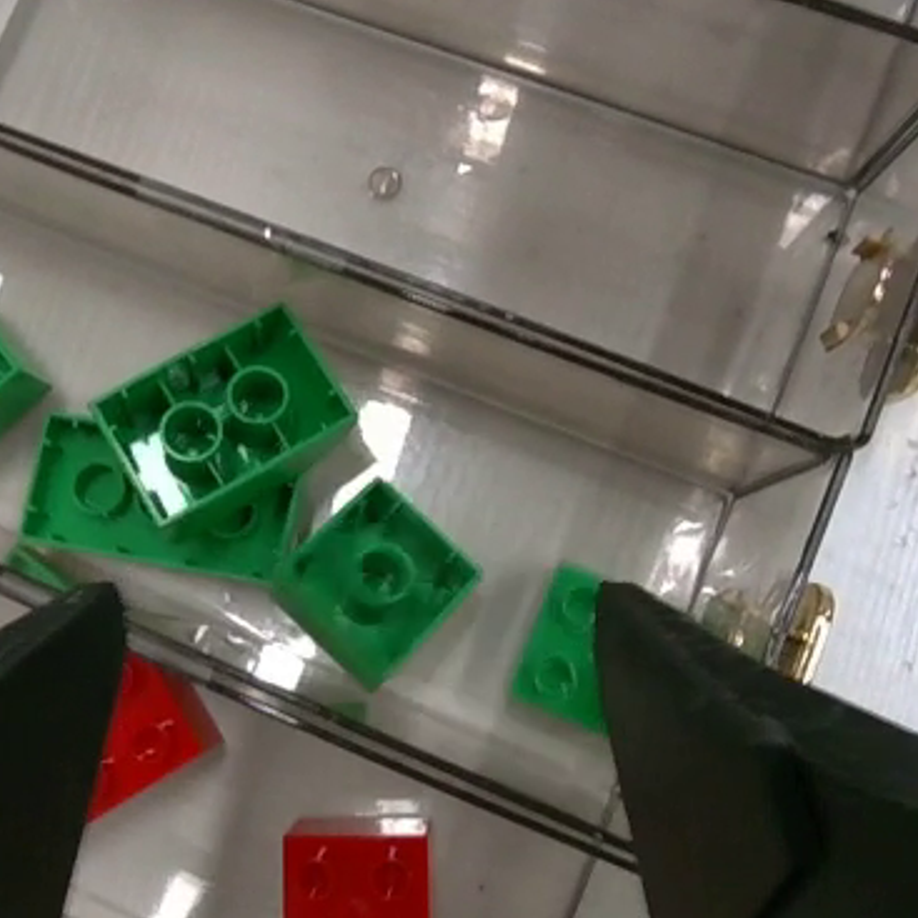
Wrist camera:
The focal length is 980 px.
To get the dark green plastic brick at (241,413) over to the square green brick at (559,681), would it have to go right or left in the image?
Right
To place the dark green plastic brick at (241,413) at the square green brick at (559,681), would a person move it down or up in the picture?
Down
